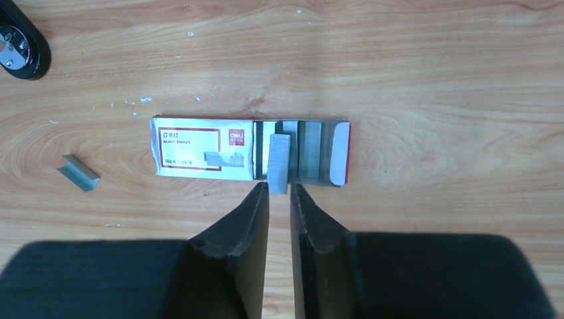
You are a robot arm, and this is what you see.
[request] By how much, and which way, is the grey staple strip at (279, 156) off to the side of the gripper?
[reply] Maybe 0.6 cm right.
[request] Say the depth of the grey staple strip at (279, 156).
[reply] Close to 16.4 cm.
